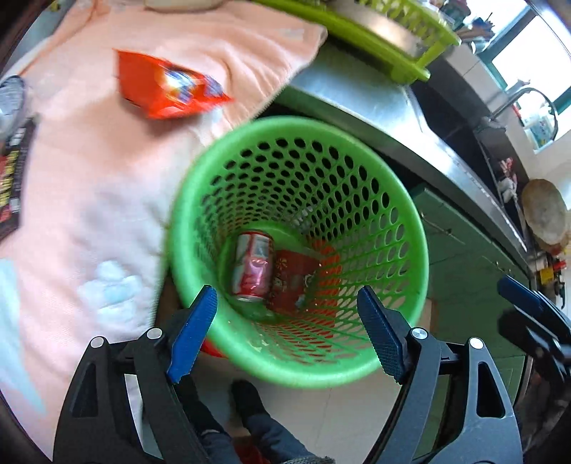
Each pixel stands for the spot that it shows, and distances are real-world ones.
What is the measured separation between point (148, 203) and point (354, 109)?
0.769 feet

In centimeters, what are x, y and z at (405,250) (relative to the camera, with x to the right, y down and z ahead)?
(14.9, 2.5, 24.9)

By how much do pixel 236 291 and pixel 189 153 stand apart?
0.223 m

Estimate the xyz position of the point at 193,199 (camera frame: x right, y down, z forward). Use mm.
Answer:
(-74, -25, 161)

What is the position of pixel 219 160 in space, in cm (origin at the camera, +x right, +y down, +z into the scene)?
(-6.0, -6.3, 18.4)

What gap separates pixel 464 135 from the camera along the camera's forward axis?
0.537 metres

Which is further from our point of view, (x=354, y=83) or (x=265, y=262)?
(x=265, y=262)

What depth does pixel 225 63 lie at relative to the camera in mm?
172

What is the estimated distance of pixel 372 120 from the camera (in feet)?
0.749

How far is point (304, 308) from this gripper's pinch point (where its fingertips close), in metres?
0.244

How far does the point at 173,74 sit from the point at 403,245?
0.946 ft

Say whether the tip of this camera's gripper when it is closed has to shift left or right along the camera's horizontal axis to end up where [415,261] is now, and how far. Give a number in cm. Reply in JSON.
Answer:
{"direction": "right", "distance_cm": 15.2}

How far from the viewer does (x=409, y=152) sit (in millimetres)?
247

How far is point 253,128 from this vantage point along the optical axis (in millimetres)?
197

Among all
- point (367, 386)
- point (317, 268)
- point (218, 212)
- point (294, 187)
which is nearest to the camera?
point (218, 212)

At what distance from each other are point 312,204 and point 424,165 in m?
0.186

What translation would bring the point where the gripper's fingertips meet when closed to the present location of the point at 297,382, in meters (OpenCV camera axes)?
(0.008, 0.076, 0.003)

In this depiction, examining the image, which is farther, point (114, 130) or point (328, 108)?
point (328, 108)

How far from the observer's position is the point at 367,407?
812 mm

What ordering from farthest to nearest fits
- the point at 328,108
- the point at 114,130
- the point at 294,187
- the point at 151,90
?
the point at 294,187 > the point at 328,108 > the point at 114,130 > the point at 151,90

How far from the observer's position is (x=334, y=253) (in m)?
0.371

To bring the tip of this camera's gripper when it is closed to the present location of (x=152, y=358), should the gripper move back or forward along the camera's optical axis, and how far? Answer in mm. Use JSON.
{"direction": "back", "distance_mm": 76}

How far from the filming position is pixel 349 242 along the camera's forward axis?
33.6cm

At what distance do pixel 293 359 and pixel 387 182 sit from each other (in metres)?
0.226

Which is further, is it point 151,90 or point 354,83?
point 354,83

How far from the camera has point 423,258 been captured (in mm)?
220

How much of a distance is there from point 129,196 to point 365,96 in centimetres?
29.8
